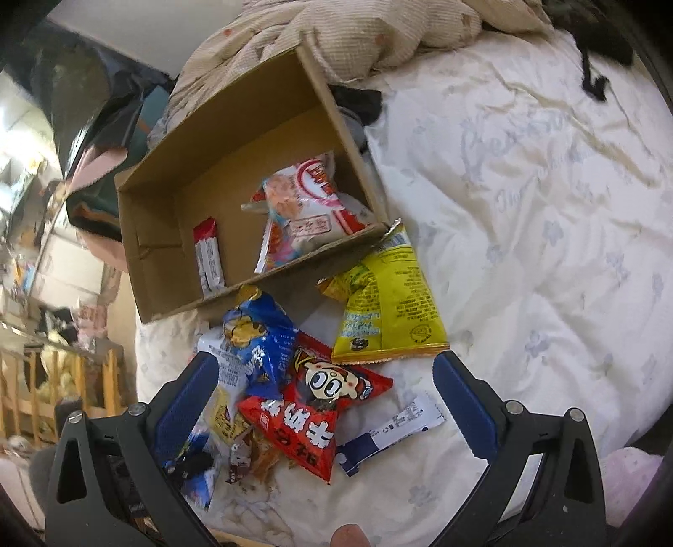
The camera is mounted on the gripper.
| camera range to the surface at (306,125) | 26.5 cm |
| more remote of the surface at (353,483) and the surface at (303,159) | the surface at (303,159) |
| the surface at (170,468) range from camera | 15.2 cm |
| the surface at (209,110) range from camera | 20.0 cm |
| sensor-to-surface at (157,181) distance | 27.6 cm |
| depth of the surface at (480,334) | 17.3 cm |
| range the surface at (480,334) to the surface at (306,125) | 28.0 cm |
